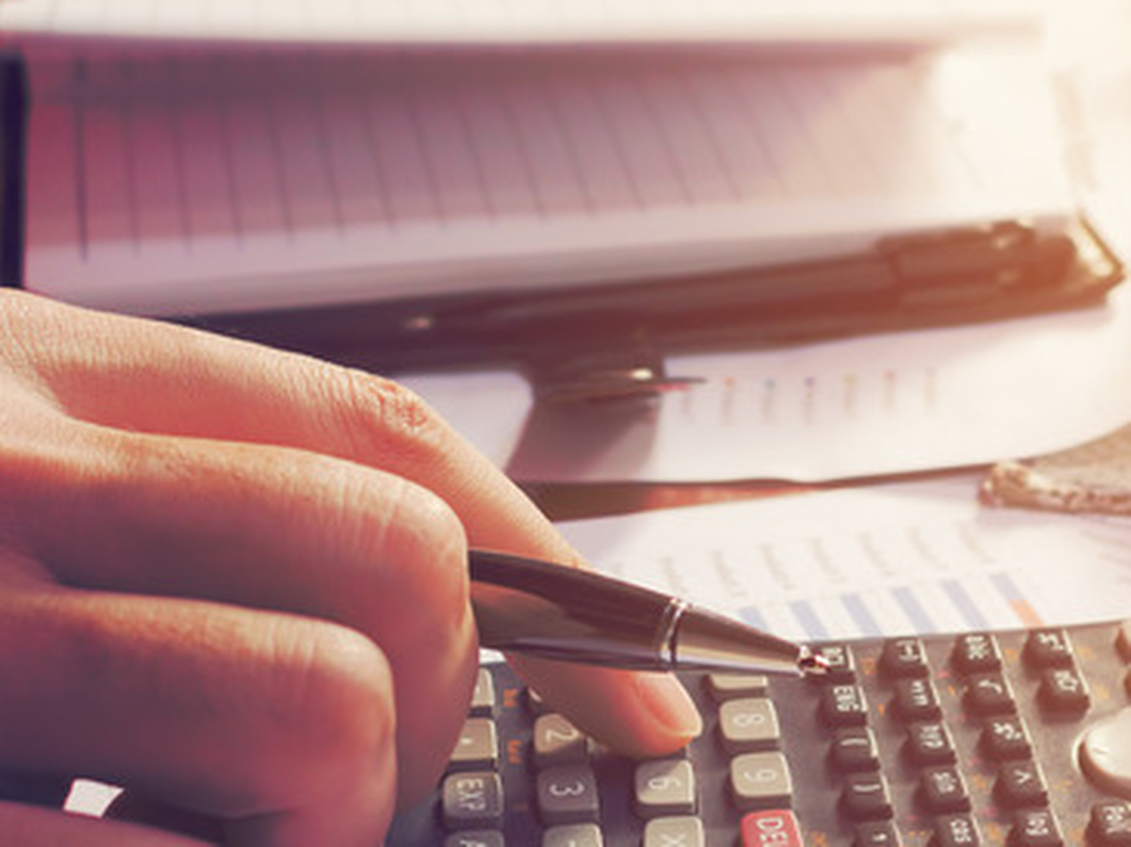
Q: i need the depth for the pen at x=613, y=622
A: 0.309 m
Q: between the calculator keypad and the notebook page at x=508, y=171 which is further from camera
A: The notebook page
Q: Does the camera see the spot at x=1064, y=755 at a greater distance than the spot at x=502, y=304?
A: No
